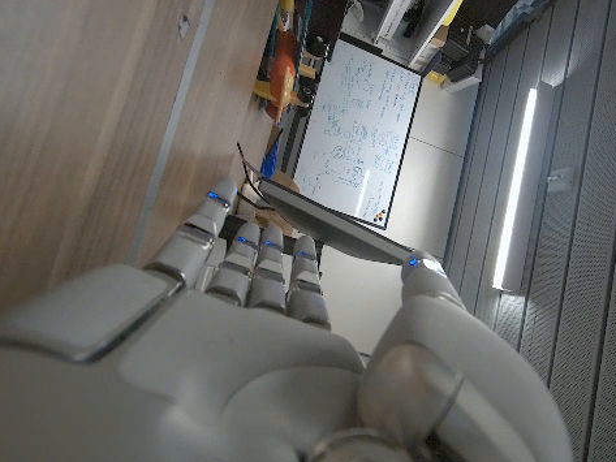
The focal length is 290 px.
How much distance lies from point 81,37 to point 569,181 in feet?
6.365

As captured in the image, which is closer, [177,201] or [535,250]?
[177,201]

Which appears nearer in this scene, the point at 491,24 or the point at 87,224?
the point at 87,224

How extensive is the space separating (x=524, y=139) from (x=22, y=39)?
208.3 centimetres

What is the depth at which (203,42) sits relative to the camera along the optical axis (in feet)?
0.949

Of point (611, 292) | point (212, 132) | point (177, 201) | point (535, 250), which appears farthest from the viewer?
point (535, 250)

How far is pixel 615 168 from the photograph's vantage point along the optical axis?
1.232 metres

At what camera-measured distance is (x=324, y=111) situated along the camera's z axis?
1985mm

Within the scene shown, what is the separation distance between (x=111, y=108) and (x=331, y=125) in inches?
76.11

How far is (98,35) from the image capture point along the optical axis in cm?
15.9

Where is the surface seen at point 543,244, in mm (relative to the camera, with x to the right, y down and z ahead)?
(1306, 67, 1509)

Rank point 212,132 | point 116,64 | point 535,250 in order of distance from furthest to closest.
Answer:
point 535,250, point 212,132, point 116,64

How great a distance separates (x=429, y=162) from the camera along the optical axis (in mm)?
2297

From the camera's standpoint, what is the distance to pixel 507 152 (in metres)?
1.893

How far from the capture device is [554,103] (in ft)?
5.307

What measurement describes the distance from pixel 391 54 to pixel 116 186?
2367 mm

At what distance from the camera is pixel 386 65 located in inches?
78.75

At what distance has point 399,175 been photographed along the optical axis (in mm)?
2083

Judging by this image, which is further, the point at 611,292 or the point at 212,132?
the point at 611,292

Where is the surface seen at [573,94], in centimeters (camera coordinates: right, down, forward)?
(146.5, -69.5, 151.1)

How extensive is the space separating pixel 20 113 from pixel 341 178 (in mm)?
1969

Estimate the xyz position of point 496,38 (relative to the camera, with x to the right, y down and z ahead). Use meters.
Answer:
(1.462, -1.372, 2.167)

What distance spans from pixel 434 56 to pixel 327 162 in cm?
105.1
